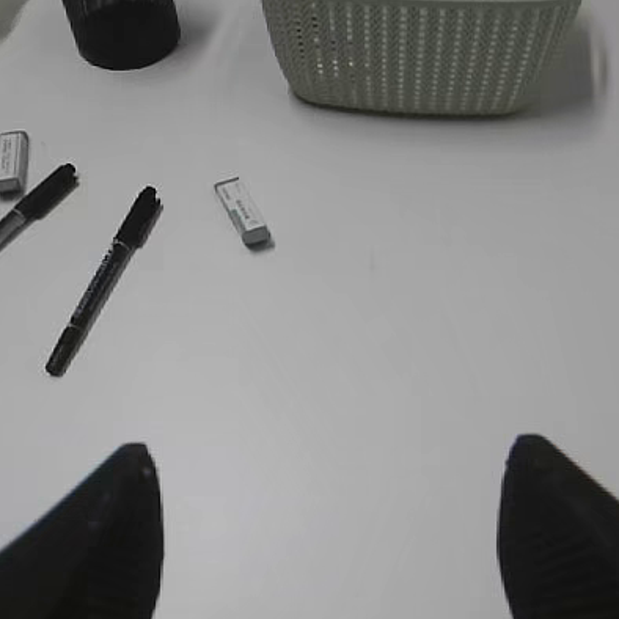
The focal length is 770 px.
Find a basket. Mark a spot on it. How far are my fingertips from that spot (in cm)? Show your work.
Where the fingertips would meet: pixel (335, 504), depth: about 12.1 cm
Basket: pixel (418, 51), depth: about 47.5 cm
Ahead = object depth - fingertip depth = 47.5 - 12.1 = 35.4 cm
Right of the fingertips: about 4.8 cm
Down from the fingertips: about -20.4 cm
Total distance = sqrt(ahead^2 + right^2 + down^2) = sqrt(35.4^2 + 4.8^2 + (-20.4)^2) = 41.1 cm
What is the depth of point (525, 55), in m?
0.475
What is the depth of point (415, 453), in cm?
37.4
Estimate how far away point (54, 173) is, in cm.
48.2
